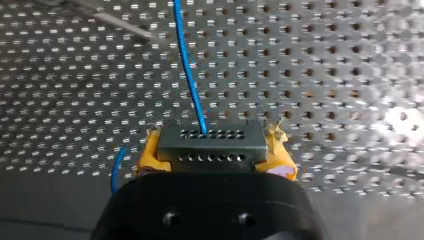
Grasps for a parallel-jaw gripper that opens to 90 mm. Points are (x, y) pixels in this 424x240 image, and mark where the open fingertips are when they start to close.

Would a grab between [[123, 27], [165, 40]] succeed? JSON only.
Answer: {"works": false, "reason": "slips"}

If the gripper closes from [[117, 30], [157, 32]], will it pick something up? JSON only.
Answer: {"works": false, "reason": "slips"}

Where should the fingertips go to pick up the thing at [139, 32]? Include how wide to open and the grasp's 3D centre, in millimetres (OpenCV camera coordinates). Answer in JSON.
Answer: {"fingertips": [[132, 45], [141, 17]], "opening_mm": 30, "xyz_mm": [-76, -95, 310]}

